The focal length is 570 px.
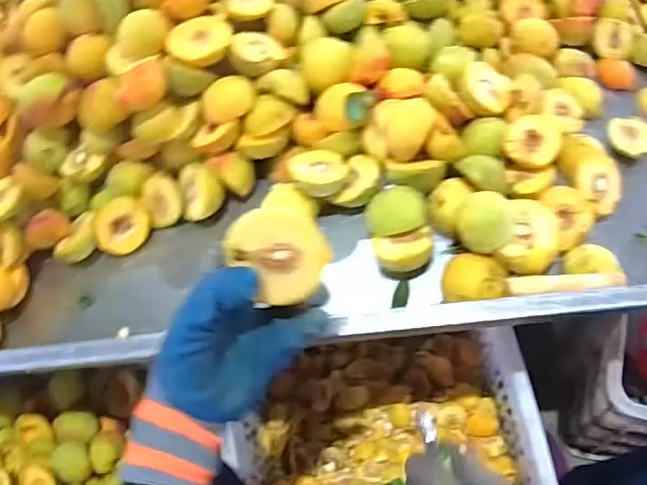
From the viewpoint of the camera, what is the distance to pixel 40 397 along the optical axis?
73.1cm

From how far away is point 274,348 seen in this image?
38.9 centimetres

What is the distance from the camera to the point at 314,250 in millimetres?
373

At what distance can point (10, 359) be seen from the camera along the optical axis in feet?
1.759

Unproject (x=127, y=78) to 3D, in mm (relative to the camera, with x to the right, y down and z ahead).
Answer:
(-203, -175, 549)

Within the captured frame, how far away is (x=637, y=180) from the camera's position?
23.34 inches

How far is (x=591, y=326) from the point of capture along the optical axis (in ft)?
2.066

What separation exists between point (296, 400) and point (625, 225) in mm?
497

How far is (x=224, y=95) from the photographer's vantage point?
590 mm

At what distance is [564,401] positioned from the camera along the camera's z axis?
2.690 ft

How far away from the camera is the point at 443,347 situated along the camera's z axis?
787mm

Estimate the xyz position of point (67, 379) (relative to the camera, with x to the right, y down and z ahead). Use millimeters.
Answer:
(-367, 180, 729)

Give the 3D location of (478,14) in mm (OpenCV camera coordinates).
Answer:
(186, -295, 658)
